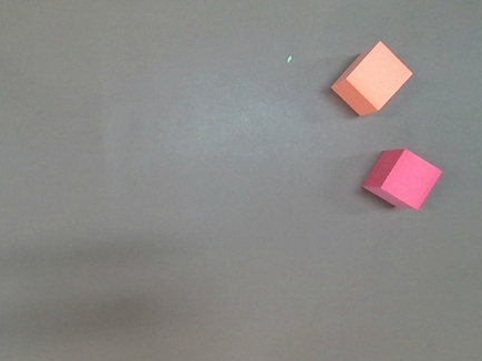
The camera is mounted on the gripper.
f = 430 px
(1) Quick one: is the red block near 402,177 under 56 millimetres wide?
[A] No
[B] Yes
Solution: A
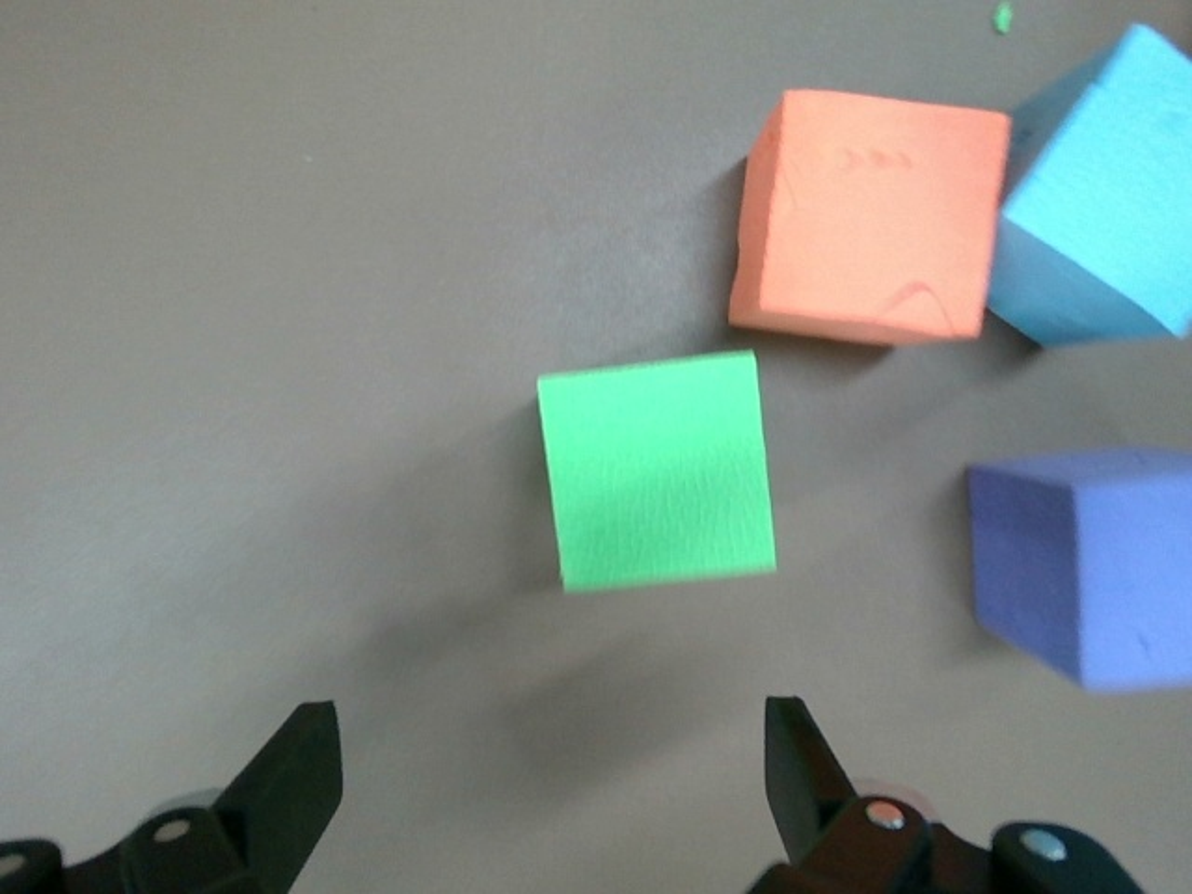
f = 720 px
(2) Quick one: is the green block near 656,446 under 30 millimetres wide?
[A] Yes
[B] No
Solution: B
